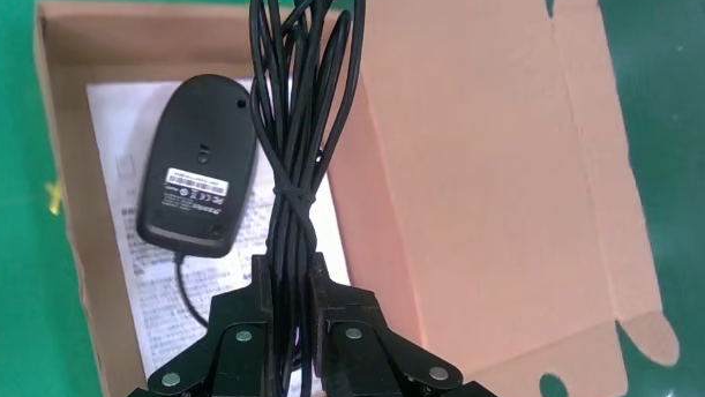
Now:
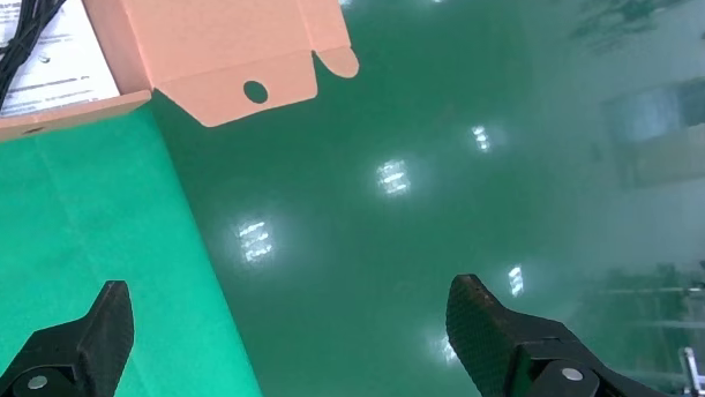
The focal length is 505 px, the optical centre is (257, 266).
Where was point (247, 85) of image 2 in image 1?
[544, 381]
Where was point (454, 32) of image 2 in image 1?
out of view
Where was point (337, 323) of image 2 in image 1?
out of view
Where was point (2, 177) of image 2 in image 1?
out of view
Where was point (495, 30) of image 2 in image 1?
out of view
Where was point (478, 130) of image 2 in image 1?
out of view
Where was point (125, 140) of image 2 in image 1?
out of view
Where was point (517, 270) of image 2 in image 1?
out of view
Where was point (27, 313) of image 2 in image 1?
out of view
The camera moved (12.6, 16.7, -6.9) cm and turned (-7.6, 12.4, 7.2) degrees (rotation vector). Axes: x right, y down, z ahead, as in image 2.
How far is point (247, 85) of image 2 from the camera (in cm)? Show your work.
Match in image 1: (544, 381)
Lens distortion: small
Corrected for the turn = (544, 381) rotated by (7.6, -12.4, -7.2) degrees = (417, 279)
Disparity in y = 279 − 85 = 194 px
Pixels from centre = 279 − 266 = 13 px
Depth = (focal length × move down − pixels from centre × move ahead) / disparity = (505 × 16.7 − 13 × (-6.9)) / 194 = (8433.5 − (-89.7)) / 194 = 8523.2 / 194 = 43.9 cm
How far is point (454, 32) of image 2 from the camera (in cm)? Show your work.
Match in image 1: out of view, so can't triangulate
Depth by eye ≈ 74.1 cm
